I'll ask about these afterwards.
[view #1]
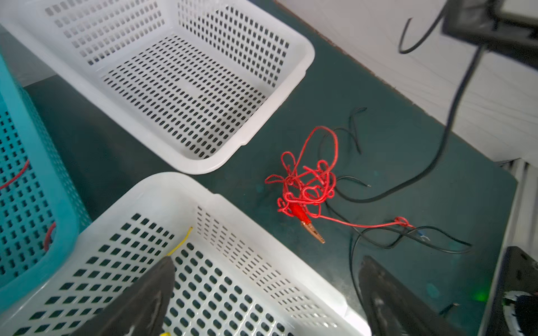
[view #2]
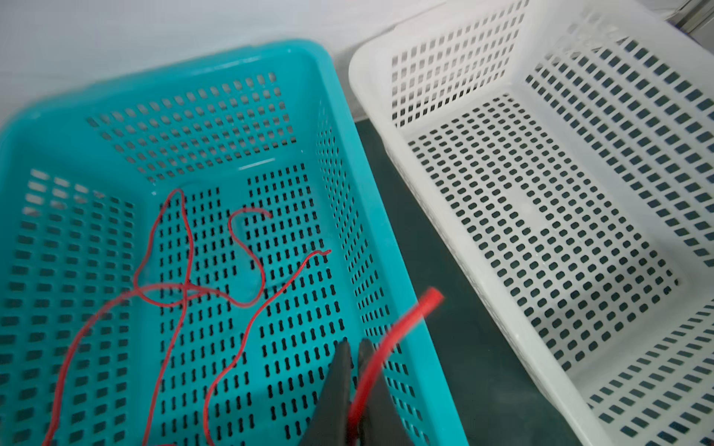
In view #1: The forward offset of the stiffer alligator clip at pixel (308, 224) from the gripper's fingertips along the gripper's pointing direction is 128 millimeters.
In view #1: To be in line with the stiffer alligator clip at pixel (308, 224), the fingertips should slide 60 millimeters right.
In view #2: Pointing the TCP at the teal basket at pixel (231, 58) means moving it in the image up.
